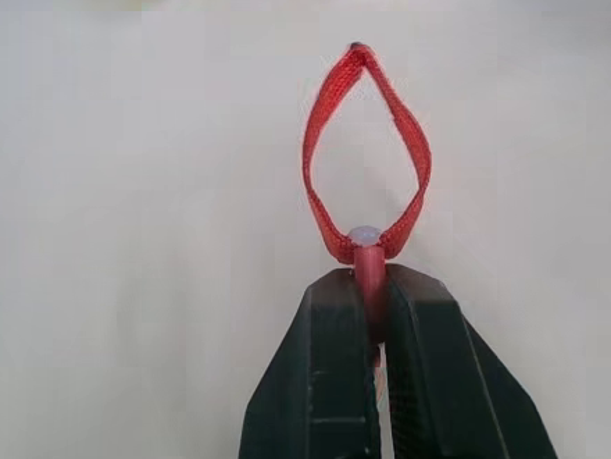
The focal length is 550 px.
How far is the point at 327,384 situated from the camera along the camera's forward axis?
0.211 feet

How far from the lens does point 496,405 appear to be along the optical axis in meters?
0.063

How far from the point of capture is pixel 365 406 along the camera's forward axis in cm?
6.2

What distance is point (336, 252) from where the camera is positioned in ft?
0.330

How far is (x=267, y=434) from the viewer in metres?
0.063

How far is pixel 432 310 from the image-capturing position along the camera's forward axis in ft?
0.245

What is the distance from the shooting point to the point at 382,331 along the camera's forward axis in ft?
0.276

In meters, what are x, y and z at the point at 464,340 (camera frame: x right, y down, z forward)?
(0.021, 0.014, 0.070)

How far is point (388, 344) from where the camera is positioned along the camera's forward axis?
0.268 ft

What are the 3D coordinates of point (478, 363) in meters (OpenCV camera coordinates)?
(0.022, 0.017, 0.067)

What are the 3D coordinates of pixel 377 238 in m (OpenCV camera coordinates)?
(0.012, 0.002, 0.095)

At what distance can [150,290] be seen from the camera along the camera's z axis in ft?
0.646
